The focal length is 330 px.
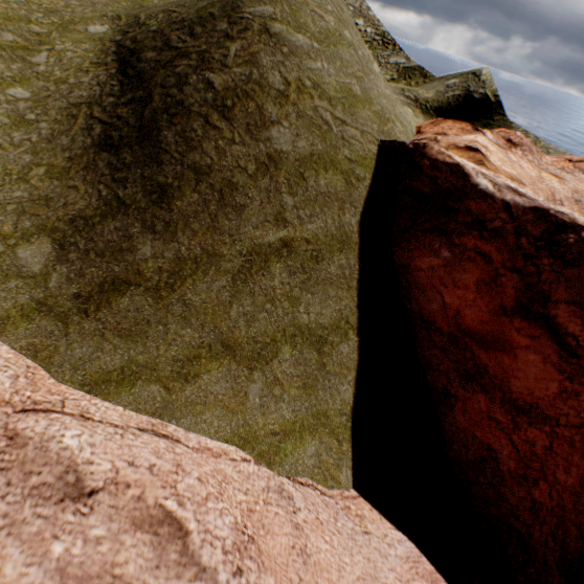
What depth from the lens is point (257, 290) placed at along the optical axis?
13423 mm

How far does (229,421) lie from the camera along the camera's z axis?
11.8 m

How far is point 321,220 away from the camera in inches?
587

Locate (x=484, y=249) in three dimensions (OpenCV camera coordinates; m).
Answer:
(7.89, -1.76, 14.24)

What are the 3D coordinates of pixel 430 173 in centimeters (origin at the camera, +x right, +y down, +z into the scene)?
(616, -532, 1527)

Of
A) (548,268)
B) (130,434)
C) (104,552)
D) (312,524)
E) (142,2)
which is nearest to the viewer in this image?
(104,552)

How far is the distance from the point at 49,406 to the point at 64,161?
10.3 m

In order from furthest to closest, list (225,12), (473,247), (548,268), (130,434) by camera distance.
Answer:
(225,12)
(473,247)
(548,268)
(130,434)

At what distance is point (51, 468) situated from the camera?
8409 mm

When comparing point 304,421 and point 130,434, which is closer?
point 130,434

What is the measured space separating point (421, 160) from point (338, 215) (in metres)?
4.57

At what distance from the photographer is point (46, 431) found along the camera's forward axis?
8.85 metres

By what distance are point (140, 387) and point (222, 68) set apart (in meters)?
13.9

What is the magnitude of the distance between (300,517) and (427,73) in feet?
140

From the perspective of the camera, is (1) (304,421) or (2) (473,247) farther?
(2) (473,247)

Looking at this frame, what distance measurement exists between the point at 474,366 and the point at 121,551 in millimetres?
14069

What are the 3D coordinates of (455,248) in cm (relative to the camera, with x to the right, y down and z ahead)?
(702, -188, 1479)

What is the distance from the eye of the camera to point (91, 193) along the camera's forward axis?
1325 centimetres

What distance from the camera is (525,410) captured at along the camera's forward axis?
43.6ft

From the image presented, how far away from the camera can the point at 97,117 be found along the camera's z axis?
47.8ft

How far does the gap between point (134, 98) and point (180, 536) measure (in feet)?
55.1

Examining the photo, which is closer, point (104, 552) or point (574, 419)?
point (104, 552)

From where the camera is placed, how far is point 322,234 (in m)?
14.8
